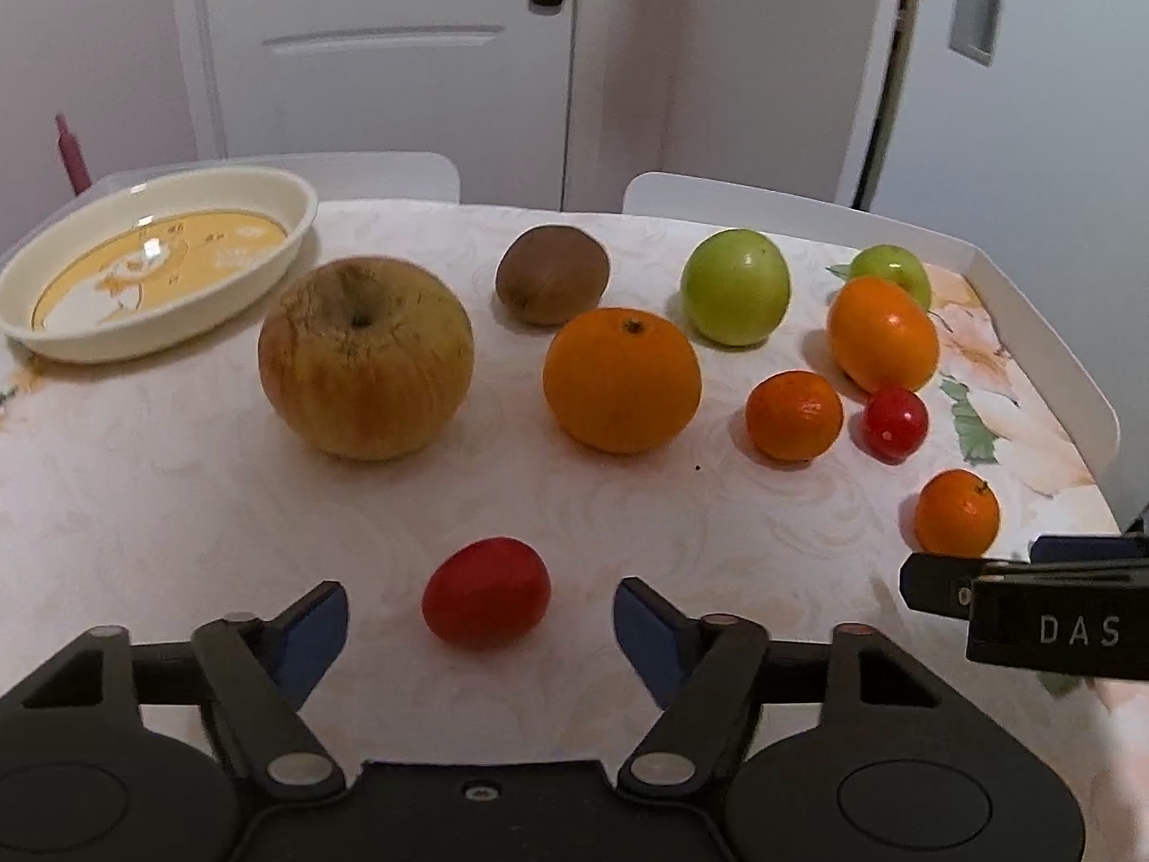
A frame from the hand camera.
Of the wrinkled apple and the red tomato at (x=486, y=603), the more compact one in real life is the red tomato.
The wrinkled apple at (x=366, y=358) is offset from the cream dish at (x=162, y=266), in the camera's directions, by 16 cm right, 8 cm down and 14 cm back.
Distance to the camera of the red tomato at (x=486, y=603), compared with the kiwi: closer.
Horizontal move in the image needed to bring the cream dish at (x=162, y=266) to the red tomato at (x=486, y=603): right.
